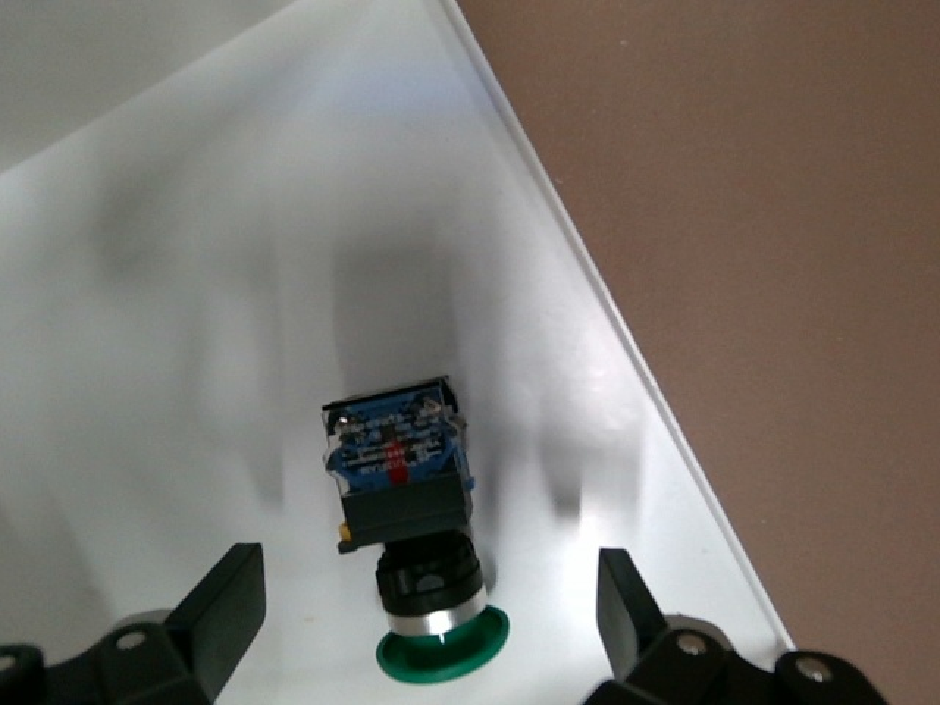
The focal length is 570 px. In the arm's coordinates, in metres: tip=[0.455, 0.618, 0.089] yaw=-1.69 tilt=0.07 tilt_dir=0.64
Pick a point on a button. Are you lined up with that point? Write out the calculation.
Button: at (413, 505)
Spot straight below the gripper: (436, 561)
Offset right in the image ≈ -0.004 m
Offset up in the image ≈ 0.021 m
Image right, in the arm's axes = (cos(yaw), sin(yaw)) = (cos(-1.69), sin(-1.69)) = (-0.119, -0.993)
Image up, in the arm's axes = (-sin(yaw), cos(yaw)) = (0.993, -0.119)
Move = offset right × image right + offset up × image up = -0.004 × (-0.119, -0.993) + 0.021 × (0.993, -0.119) = (0.021, 0.001) m
Goal = tip + move = (0.455, 0.618) + (0.021, 0.001) = (0.476, 0.619) m
Length of the move = √(0.021² + 0.001²) = 0.021 m
Lined up (within 0.02 m)? 0.021 ≥ 0.02, so no
